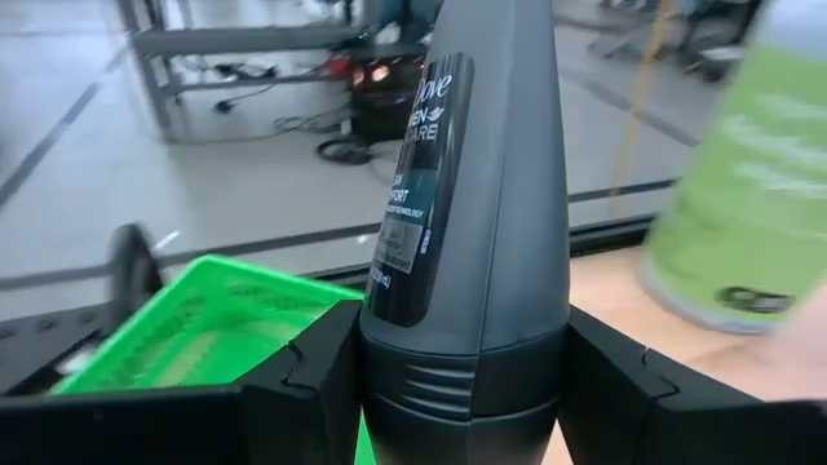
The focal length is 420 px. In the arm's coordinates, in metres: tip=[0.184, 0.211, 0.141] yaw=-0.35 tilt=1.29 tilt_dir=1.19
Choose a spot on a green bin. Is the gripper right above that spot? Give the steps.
Green bin: at (195, 328)
Going straight down, the gripper lands at: (455, 310)
Gap right in the image: about -0.136 m
Gap up in the image: about 0.099 m (as if seen from straight overhead; perspective puts the point's pixel below the landing spot)
Image right, in the arm's axes = (cos(yaw), sin(yaw)) = (cos(-0.35), sin(-0.35)) = (0.939, -0.343)
Image up, in the arm's axes = (-sin(yaw), cos(yaw)) = (0.343, 0.939)
Move = gap right * image right + gap up * image up = -0.136 * (0.939, -0.343) + 0.099 * (0.343, 0.939) = (-0.094, 0.140) m
New position = tip + move = (0.184, 0.211) + (-0.094, 0.140) = (0.090, 0.351) m
Distance to move = sqrt((-0.094)^2 + 0.140^2) = 0.169 m
Lined up (within 0.02 m)? 0.169 >= 0.02, so no
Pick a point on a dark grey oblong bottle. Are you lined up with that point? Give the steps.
Dark grey oblong bottle: at (468, 194)
Going straight down, the gripper lands at: (455, 310)
Gap right in the image: about -0.004 m
Gap up in the image: about -0.011 m (as if seen from straight overhead; perspective puts the point's pixel above the landing spot)
Image right, in the arm's axes = (cos(yaw), sin(yaw)) = (cos(-0.35), sin(-0.35)) = (0.939, -0.343)
Image up, in the arm's axes = (-sin(yaw), cos(yaw)) = (0.343, 0.939)
Move = gap right * image right + gap up * image up = -0.004 * (0.939, -0.343) + (-0.011) * (0.343, 0.939) = (-0.008, -0.009) m
New position = tip + move = (0.184, 0.211) + (-0.008, -0.009) = (0.176, 0.202) m
Distance to move = sqrt((-0.008)^2 + (-0.009)^2) = 0.012 m
Lined up (within 0.02 m)? 0.012 < 0.02, so yes
